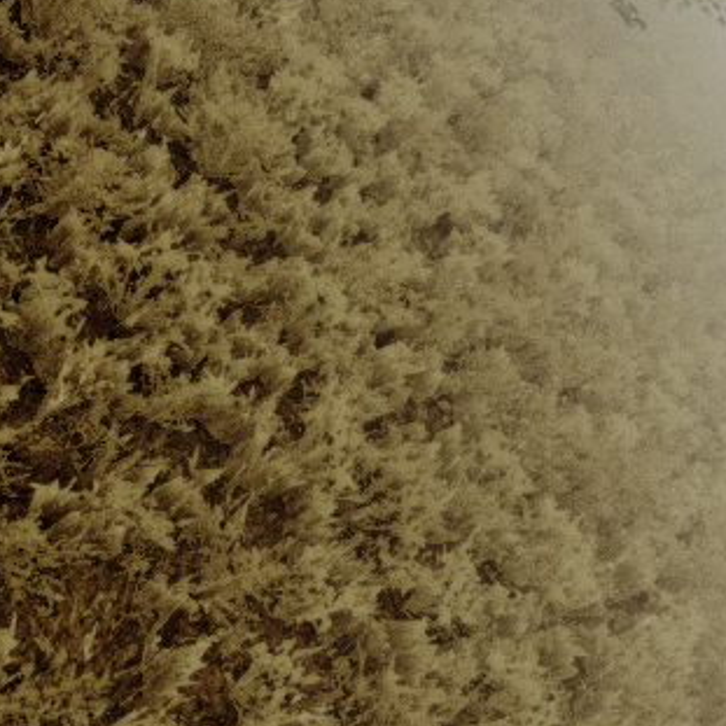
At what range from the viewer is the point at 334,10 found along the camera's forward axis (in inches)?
259

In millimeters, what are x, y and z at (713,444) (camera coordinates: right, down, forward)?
(4030, 943, 8234)

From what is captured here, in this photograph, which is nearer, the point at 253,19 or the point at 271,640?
the point at 271,640

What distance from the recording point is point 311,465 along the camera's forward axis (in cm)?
452

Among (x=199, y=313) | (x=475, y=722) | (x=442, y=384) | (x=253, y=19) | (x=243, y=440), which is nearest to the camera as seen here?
(x=199, y=313)

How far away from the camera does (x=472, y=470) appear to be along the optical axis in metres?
5.48

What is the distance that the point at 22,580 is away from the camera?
11.4 feet

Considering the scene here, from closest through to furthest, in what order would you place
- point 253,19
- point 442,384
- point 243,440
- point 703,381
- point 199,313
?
point 199,313 → point 243,440 → point 442,384 → point 253,19 → point 703,381

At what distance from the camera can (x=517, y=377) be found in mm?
6078

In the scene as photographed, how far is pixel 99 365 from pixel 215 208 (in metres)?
1.44

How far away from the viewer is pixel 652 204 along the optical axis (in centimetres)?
1039

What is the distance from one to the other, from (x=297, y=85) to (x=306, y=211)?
101cm

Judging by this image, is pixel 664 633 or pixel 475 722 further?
pixel 664 633

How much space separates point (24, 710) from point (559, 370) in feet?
14.8

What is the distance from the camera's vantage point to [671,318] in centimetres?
795

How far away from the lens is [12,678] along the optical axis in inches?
127

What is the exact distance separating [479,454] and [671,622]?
6.83 ft

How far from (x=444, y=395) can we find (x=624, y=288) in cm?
368

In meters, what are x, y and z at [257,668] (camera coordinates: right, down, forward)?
(-0.43, 1.36, 3.85)

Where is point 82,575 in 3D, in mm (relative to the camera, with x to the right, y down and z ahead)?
(-1190, 899, 3831)

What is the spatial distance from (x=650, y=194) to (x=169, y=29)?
7.53m

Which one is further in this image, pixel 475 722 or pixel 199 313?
pixel 475 722

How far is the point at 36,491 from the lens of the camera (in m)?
3.58
